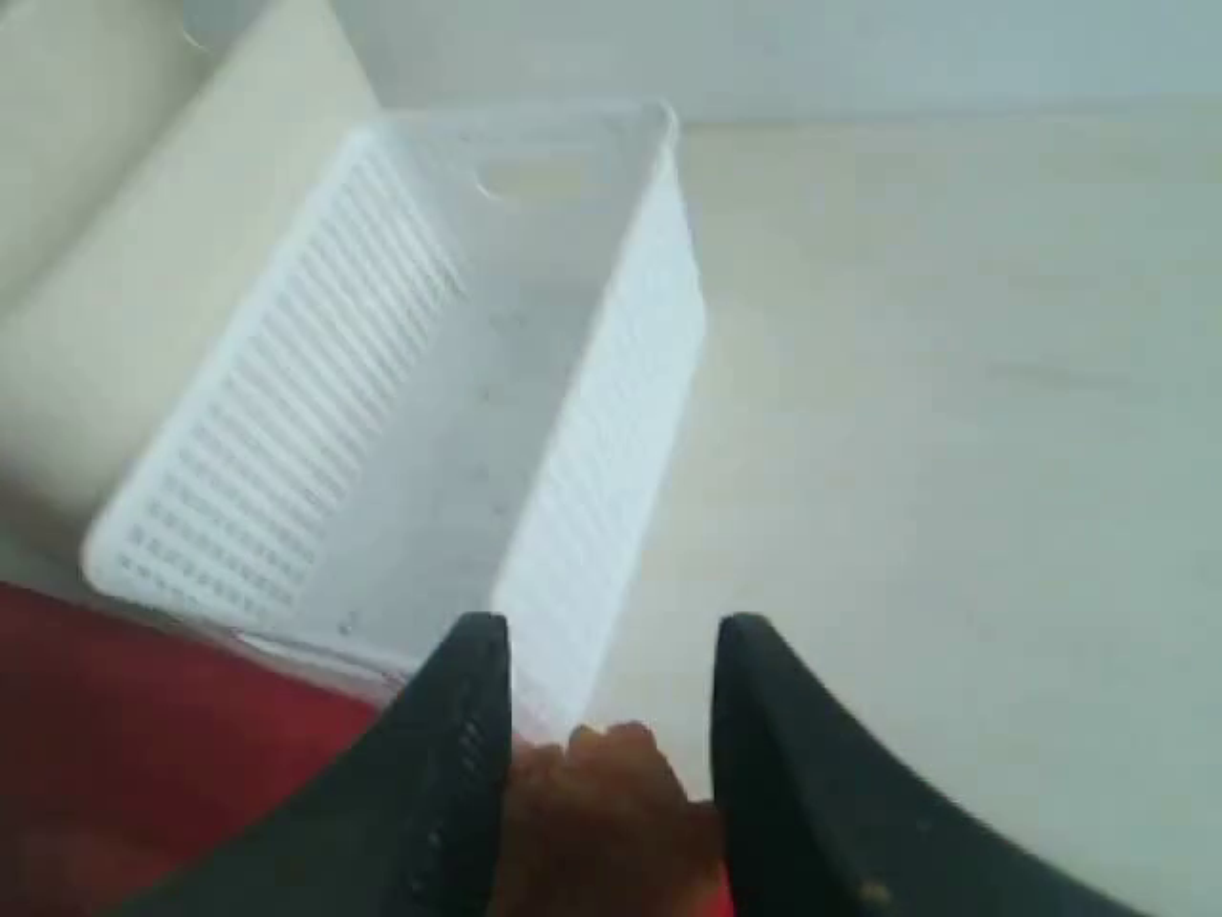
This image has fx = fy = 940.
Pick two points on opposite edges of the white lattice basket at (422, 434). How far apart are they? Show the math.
Actual size ≈ 16.1 cm
Edge pixels: (244, 302), (667, 452)
Size in the image = √((667 - 244)² + (452 - 302)²) = 449 px
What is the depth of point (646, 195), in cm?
30.4
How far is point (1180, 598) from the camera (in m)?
0.28
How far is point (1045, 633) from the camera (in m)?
0.28
